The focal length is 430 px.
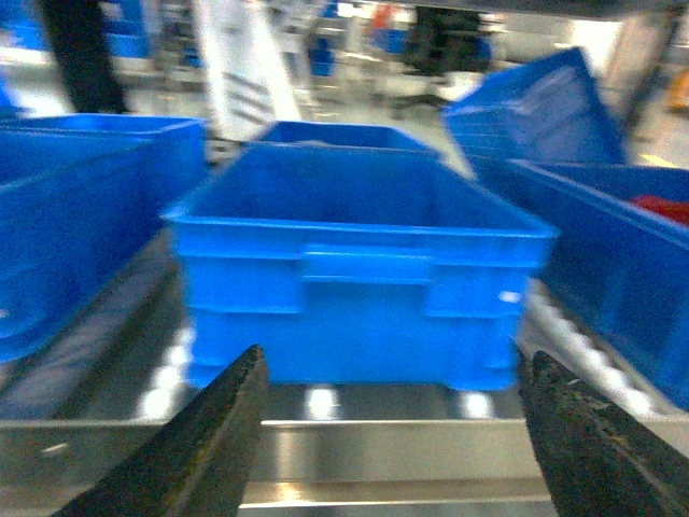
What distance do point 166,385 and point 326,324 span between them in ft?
0.584

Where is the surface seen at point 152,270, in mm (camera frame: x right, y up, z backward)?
(-266, -4, -567)

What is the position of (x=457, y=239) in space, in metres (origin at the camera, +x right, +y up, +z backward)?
(0.083, 0.023, -0.346)

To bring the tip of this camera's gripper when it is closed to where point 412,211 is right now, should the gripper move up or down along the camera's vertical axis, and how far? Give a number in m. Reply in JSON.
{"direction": "up", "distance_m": 0.122}

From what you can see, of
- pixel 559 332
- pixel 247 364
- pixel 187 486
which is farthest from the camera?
pixel 559 332

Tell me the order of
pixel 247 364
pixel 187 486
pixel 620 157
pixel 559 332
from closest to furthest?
pixel 187 486, pixel 247 364, pixel 559 332, pixel 620 157

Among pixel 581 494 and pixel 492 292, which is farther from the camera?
pixel 492 292

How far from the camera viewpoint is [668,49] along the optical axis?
100.1 centimetres

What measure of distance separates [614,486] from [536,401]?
0.077 feet

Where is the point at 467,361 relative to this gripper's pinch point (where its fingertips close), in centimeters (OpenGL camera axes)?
(9.9, -6.5, -30.7)

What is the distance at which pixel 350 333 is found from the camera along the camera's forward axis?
0.381m

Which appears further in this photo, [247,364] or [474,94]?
[474,94]

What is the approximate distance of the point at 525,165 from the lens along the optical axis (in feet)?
2.461

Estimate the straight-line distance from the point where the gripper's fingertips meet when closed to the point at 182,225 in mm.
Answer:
265

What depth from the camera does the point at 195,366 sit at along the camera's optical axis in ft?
1.270

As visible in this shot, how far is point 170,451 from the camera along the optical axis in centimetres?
6.6

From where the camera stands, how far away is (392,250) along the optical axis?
13.39 inches

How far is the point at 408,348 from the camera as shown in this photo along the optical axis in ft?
1.299

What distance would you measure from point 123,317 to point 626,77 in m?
1.235

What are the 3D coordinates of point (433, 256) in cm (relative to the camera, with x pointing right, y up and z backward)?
(6.2, 0.9, -34.0)

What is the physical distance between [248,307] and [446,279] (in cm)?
16.7

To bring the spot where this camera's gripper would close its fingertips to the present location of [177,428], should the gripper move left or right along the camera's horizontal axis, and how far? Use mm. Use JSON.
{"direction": "left", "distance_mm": 38}

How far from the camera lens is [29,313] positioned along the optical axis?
0.416m

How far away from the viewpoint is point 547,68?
87.1 cm

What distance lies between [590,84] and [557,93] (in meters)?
0.066

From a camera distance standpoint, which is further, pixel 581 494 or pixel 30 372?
pixel 30 372

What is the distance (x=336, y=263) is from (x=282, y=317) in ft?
0.242
